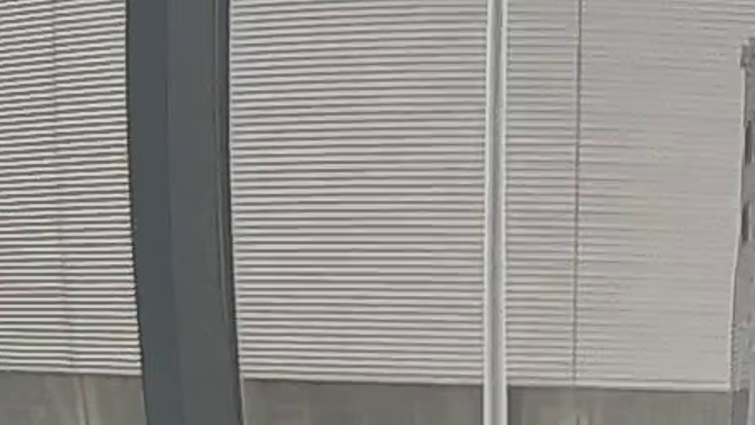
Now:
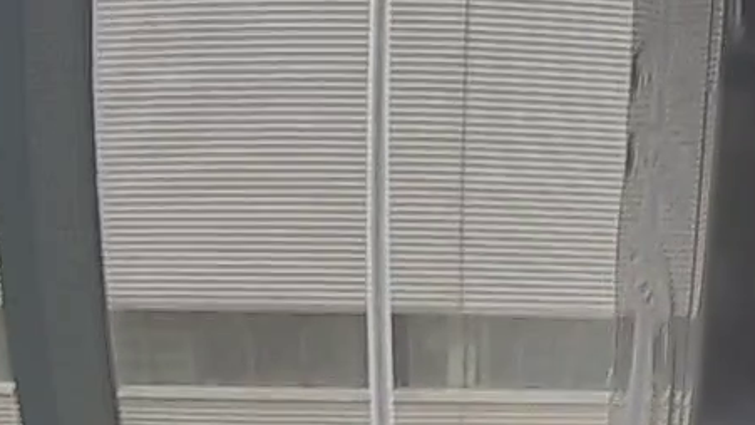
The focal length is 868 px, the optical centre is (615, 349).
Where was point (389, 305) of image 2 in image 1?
[505, 380]
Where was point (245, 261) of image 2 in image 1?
[366, 331]
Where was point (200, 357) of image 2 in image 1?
out of view
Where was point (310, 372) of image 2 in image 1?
out of view
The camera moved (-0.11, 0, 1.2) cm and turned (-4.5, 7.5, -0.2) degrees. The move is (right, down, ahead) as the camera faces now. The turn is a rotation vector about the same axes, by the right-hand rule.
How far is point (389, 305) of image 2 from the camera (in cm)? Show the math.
Same point in image 1: (505, 380)
Lens distortion: small
With the camera's turn undone = (505, 380) rotated by (4.5, -7.5, 0.2) degrees = (387, 311)
Parallax in y = 311 - 305 = 6 px, too small to triangulate
Depth ≈ 123.3 cm
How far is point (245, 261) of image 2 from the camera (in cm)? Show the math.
Same point in image 1: (366, 331)
Lens distortion: too large to triangulate
Depth ≈ 118.9 cm
